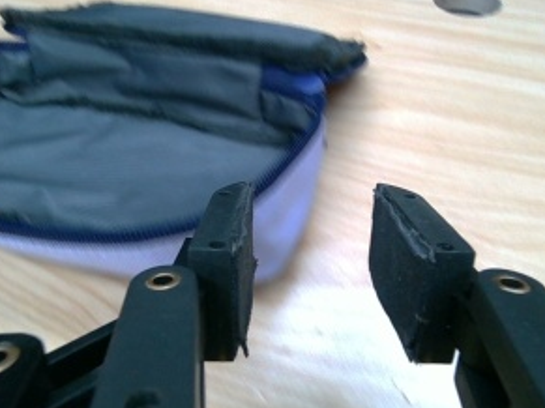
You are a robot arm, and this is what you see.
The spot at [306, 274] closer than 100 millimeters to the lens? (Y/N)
N
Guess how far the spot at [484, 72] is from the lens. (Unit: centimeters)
24.8 centimeters
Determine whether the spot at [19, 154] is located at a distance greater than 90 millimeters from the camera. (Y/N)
Y
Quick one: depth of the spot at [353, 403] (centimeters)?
13.3 centimeters
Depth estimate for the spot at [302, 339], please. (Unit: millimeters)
147 millimeters
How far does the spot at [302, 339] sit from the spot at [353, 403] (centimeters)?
2.7 centimeters
